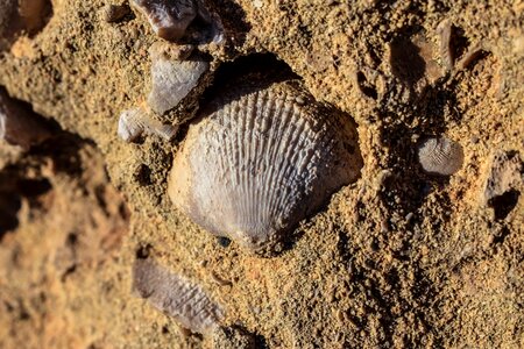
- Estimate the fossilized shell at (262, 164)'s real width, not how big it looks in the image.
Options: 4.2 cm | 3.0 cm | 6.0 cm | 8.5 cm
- 3.0 cm
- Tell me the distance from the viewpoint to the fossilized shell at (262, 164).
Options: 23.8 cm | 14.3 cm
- 14.3 cm
